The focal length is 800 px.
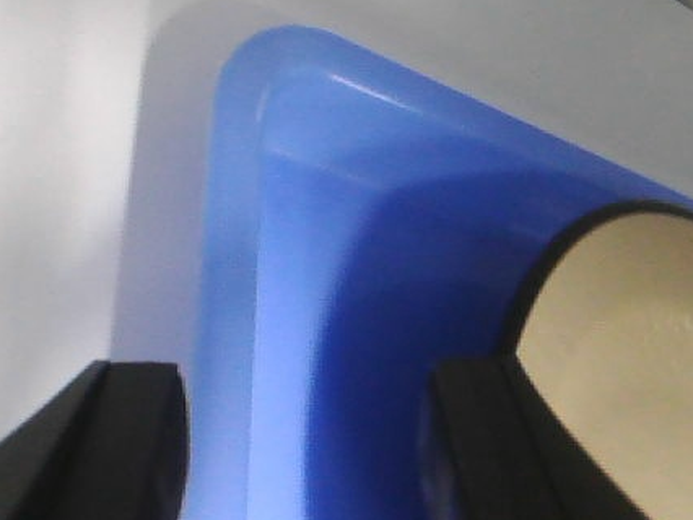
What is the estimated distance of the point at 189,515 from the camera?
16.2 centimetres

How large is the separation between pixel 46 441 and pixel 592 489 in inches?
2.13

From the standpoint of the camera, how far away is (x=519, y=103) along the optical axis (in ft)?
1.07

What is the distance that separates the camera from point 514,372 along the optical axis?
3.93 inches

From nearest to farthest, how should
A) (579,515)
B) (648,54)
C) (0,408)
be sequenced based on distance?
(579,515)
(0,408)
(648,54)

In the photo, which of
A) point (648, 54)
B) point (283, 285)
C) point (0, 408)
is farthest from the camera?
point (648, 54)

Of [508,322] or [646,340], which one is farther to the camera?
[646,340]

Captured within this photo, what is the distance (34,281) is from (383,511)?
109 millimetres

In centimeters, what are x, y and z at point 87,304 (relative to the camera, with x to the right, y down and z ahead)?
(-6.4, 1.1, 19.7)

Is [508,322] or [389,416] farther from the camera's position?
[389,416]

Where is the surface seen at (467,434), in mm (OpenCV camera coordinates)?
(13, 18, 87)

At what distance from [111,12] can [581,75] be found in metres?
0.22

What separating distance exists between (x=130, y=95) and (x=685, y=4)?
0.37m

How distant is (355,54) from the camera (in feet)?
0.75

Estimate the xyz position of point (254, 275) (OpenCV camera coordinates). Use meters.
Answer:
(-0.021, 0.004, 0.185)

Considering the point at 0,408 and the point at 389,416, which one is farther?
the point at 389,416

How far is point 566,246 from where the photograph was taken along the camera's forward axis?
0.22 metres

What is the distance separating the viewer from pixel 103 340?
197 millimetres

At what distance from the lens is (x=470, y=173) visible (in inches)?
10.26

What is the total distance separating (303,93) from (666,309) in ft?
0.46

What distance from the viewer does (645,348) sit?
0.877ft

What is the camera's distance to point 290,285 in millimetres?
226

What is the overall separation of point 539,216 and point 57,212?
0.16m
